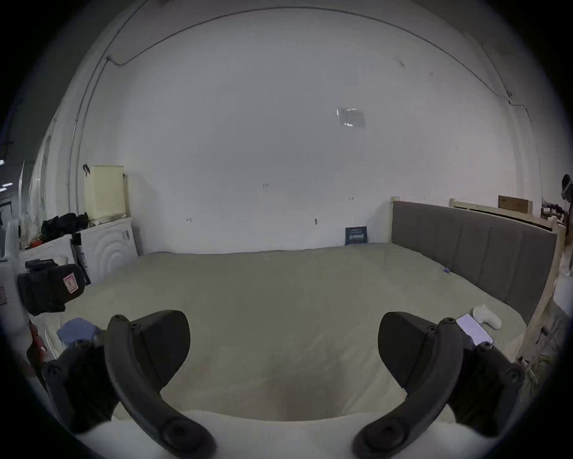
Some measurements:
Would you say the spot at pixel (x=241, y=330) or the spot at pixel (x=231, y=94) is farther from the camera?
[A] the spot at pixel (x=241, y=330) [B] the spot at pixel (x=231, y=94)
[B] the spot at pixel (x=231, y=94)
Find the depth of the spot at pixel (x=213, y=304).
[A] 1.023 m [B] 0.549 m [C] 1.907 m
[B] 0.549 m
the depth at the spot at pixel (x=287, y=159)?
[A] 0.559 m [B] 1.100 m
[B] 1.100 m
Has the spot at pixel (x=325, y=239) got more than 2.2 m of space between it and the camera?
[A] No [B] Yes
[A] No
